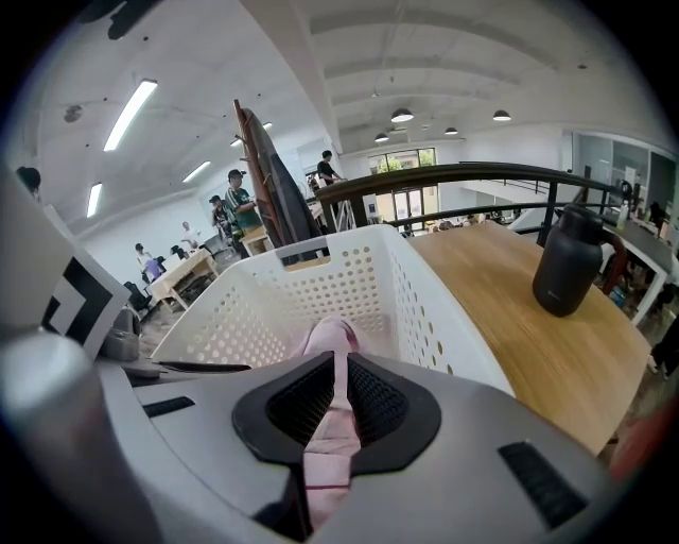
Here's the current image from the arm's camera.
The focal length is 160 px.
The camera is separated from the surface at (424,147) by 4.95 m.
The surface at (487,284) sits 0.32 m from the camera.
The depth of the surface at (267,191) is 0.87 m.
Looking at the surface at (233,177) and the surface at (318,148), the camera sits closer to the surface at (233,177).
The Euclidean distance from the surface at (267,191) to the surface at (472,330) measures 1.09 m.
In the depth comparison of the surface at (438,209) and the surface at (472,330), the closer one is the surface at (472,330).
Measured point to point, the surface at (487,284) and the surface at (233,177) are 2.59 m apart.
The straight-line distance between the surface at (424,147) and the surface at (318,148) is 4.29 m.
